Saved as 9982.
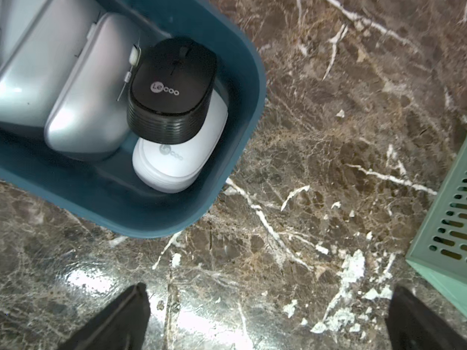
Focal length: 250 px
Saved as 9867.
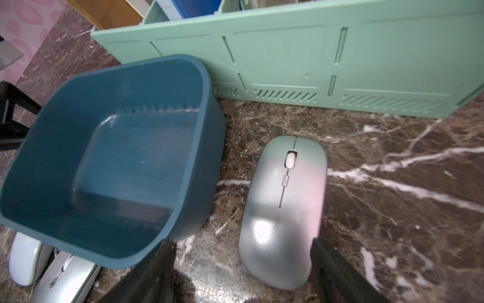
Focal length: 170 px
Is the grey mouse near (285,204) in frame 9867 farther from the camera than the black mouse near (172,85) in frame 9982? No
